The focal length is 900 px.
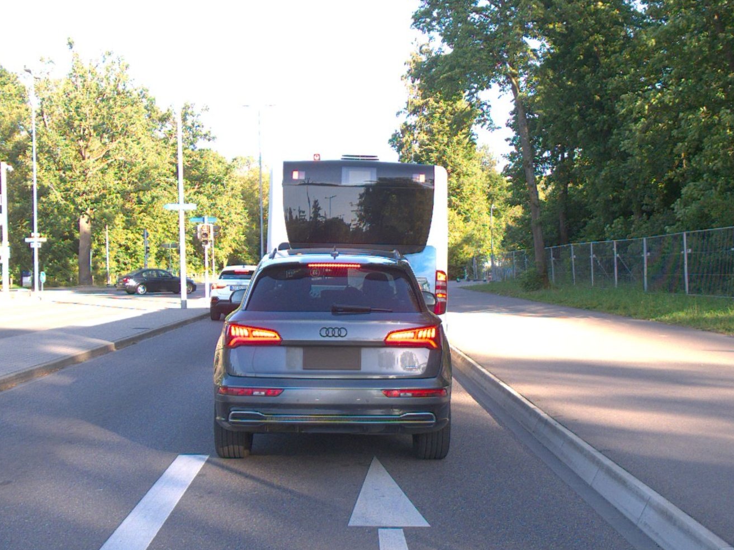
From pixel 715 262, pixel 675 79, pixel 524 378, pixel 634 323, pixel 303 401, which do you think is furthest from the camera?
pixel 675 79

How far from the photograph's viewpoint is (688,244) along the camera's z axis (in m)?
28.8

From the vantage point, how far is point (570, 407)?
8.68m

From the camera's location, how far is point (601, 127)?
38.6m

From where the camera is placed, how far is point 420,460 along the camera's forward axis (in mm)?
7064

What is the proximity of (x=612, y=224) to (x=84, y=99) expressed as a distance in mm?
41005

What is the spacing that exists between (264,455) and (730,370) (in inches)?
267

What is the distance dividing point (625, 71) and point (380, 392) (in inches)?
1370

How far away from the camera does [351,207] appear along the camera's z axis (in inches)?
487

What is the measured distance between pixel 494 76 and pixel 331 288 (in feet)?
113

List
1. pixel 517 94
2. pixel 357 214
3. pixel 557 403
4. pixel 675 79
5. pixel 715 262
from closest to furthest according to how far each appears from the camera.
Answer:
pixel 557 403 → pixel 357 214 → pixel 715 262 → pixel 675 79 → pixel 517 94

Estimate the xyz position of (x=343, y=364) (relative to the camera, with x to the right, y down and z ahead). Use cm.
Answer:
(-17, 62, 655)

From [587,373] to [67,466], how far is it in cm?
666

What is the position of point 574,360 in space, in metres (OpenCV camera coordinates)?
(2.89, 1.14, 12.59)

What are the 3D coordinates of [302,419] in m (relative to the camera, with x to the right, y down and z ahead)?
(-0.46, 0.98, 6.45)

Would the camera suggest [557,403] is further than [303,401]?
Yes

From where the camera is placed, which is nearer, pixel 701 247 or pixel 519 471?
pixel 519 471

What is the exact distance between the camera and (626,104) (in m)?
35.2

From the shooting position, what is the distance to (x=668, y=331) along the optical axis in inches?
657

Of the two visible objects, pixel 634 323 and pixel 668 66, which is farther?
pixel 668 66

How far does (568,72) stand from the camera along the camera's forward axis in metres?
43.3

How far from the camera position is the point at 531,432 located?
8414 mm

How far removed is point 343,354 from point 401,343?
1.46ft
